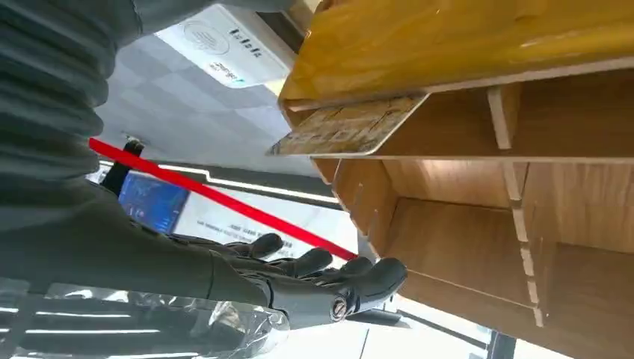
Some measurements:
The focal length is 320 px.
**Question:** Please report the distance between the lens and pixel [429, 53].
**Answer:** 11.2 cm

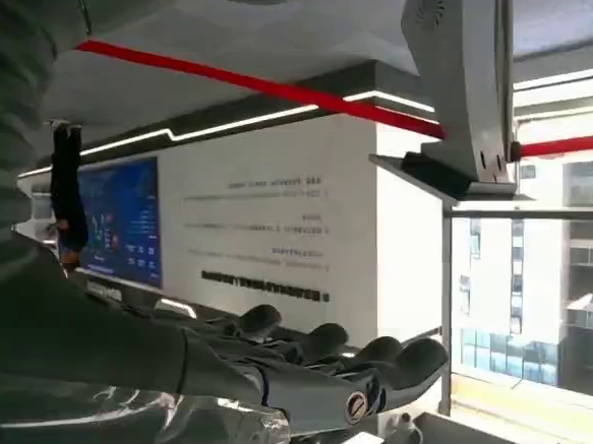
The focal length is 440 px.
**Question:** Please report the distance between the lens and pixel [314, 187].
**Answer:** 361.6 cm

